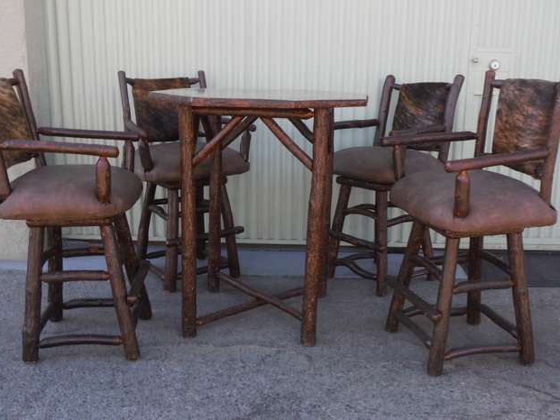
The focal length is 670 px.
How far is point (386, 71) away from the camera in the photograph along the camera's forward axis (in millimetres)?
3858

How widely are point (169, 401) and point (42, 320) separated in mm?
666

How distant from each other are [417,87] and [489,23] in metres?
0.70

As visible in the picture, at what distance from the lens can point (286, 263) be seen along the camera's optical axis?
390 centimetres

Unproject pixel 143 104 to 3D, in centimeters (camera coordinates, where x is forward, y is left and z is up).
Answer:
(343, 70, 55)

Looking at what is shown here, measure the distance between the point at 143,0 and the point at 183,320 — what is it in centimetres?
196

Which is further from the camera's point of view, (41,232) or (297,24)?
(297,24)

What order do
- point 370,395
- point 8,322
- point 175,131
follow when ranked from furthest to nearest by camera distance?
point 175,131 → point 8,322 → point 370,395

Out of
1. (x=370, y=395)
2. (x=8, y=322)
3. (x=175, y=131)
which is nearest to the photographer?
(x=370, y=395)

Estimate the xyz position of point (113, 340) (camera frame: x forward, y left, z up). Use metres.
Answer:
(2.57, 0.64, -0.50)

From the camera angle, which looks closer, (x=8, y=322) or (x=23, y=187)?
(x=23, y=187)

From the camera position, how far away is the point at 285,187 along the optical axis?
13.1ft

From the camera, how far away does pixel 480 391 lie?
244 centimetres

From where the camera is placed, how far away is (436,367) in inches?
99.6

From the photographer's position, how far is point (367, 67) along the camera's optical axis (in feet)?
12.6

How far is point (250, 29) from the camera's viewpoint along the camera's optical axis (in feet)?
12.5

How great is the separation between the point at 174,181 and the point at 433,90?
1402 mm

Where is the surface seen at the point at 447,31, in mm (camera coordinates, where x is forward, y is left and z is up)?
(3808, -953, 1012)

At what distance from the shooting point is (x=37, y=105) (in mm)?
3671

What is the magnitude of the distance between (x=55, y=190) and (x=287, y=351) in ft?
3.64

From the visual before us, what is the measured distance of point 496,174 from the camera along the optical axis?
2.72m

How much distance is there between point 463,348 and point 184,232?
3.91 ft
